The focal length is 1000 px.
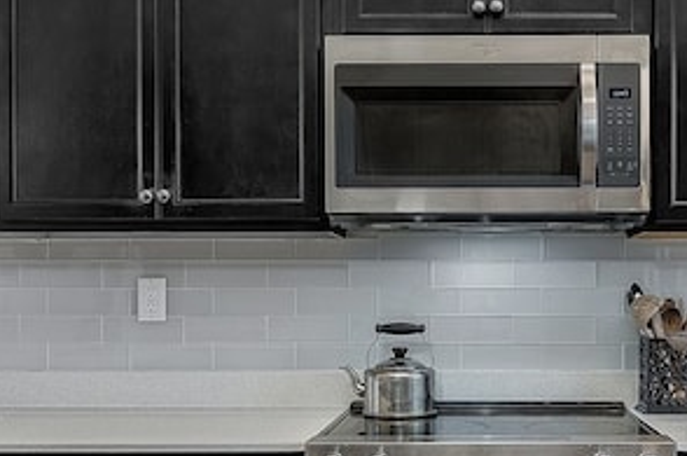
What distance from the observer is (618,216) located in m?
2.33

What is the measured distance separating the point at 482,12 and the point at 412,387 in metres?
0.91

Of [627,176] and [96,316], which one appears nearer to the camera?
[627,176]

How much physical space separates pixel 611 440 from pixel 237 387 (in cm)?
116

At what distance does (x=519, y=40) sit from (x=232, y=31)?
688 mm

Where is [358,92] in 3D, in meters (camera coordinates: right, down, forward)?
(0.04, -0.32, 2.40)

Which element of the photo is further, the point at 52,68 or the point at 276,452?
the point at 52,68

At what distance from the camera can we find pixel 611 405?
2578 millimetres

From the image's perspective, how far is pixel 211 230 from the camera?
2.49 m

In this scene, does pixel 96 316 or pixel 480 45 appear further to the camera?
pixel 96 316

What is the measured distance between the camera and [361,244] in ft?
9.11

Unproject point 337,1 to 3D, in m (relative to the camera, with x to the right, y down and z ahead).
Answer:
(-0.01, -0.54, 2.46)

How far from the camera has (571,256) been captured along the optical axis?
2.69 metres

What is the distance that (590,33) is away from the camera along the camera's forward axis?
2357mm

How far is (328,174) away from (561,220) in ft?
1.87

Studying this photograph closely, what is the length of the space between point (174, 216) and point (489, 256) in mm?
843

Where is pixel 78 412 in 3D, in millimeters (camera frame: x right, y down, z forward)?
(-703, 499, 2764)

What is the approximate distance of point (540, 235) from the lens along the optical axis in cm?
269

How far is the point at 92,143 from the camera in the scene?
2.52 meters

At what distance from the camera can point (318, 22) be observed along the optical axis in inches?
96.9

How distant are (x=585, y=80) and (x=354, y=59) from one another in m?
0.55
